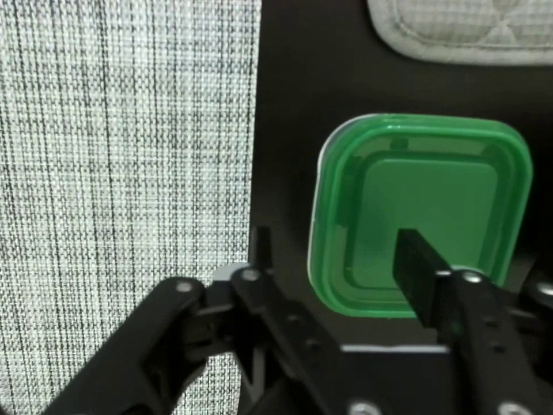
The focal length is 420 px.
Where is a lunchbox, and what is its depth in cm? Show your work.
Pixel: (324, 164)
Edge pixels: (312, 209), (521, 226)
Size in pixels = √((521 - 312)² + (226 - 209)²) = 210 px
Actual size ≈ 8.8 cm
Depth = focal length · actual size / size in pixels = 420 · 8.8 / 210 = 17.6 cm
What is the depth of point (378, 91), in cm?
19.1
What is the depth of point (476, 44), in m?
0.184
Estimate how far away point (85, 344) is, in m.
0.224
